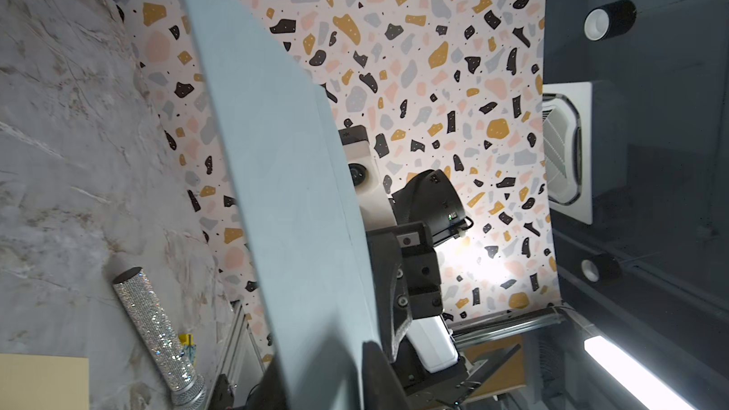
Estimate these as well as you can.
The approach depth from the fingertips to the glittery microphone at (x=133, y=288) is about 9.6 inches.
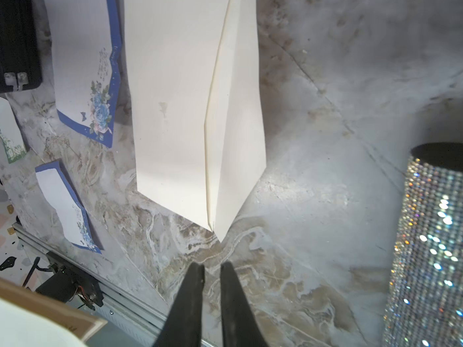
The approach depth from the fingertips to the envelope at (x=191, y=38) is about 5.1 inches.
